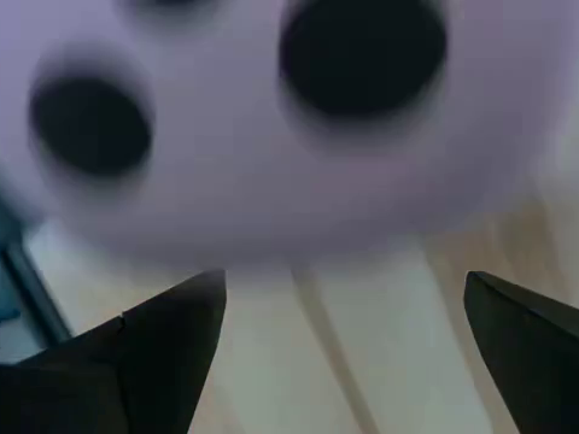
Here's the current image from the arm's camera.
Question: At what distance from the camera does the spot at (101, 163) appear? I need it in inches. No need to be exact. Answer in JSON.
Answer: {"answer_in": 6}

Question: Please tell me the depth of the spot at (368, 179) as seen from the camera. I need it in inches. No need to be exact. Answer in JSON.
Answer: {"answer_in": 5}

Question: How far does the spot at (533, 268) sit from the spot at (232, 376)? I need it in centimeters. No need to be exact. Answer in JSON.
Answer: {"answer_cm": 11}

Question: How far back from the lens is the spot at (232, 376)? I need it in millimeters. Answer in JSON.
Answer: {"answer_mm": 150}

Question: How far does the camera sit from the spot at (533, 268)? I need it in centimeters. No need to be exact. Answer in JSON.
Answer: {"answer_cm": 11}

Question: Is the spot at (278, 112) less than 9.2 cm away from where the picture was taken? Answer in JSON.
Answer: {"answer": false}

